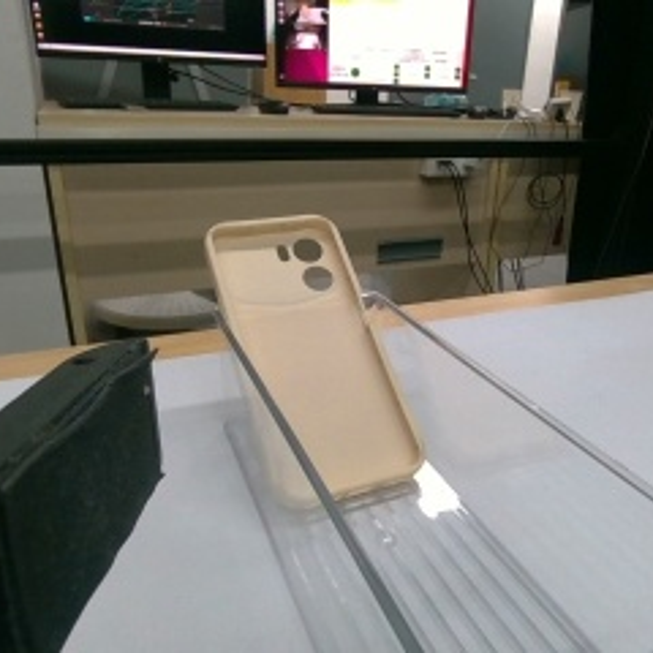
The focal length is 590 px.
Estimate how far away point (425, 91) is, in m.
1.90
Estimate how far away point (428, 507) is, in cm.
28.5
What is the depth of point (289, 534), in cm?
24.0
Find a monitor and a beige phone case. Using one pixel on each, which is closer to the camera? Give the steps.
Monitor: pixel (365, 47), depth ≈ 178.5 cm
Beige phone case: pixel (276, 257), depth ≈ 35.2 cm
Comparison: 35.2 < 178.5
Closer: beige phone case
